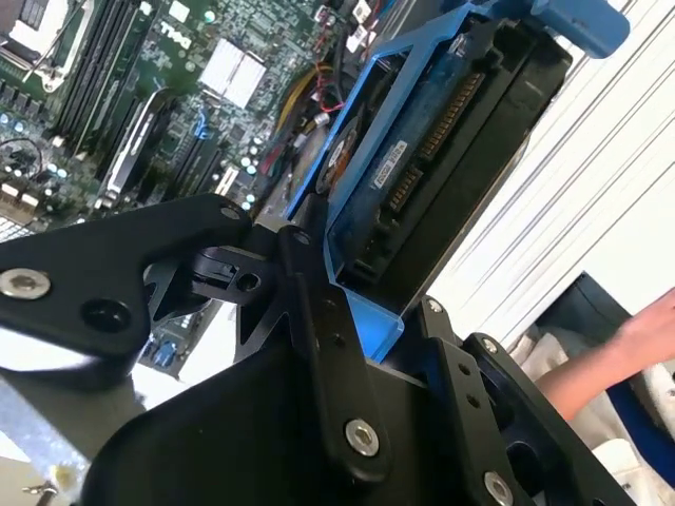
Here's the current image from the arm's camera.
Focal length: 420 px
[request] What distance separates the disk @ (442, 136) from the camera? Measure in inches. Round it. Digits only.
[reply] 4
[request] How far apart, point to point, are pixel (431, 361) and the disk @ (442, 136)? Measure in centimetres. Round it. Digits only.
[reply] 6
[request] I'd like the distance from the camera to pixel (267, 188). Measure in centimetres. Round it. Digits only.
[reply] 40
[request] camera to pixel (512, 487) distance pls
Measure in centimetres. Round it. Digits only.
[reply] 7
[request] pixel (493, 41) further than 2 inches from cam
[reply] Yes.
